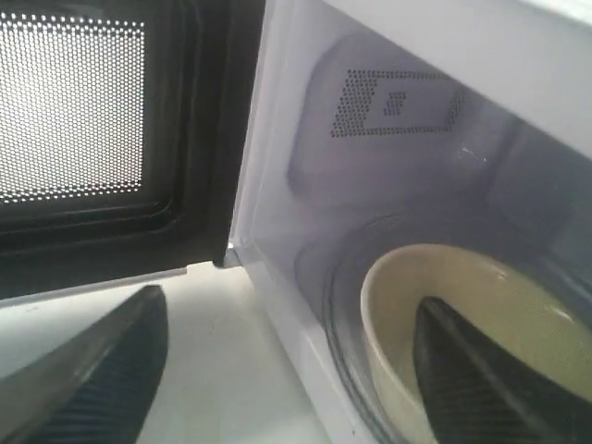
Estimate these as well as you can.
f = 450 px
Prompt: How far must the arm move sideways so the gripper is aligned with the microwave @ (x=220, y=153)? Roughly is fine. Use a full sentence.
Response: Measured sideways from the fingers, the position of the microwave @ (x=220, y=153) is 0.04 metres to the left.

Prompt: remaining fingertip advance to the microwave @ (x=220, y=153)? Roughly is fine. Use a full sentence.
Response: For the fingertips to be even with the microwave @ (x=220, y=153), the arm must advance 0.18 metres.

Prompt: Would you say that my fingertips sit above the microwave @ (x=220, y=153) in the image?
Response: No.

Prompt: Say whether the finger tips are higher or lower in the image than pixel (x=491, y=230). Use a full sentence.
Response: In the image, the finger tips appear lower than pixel (x=491, y=230).

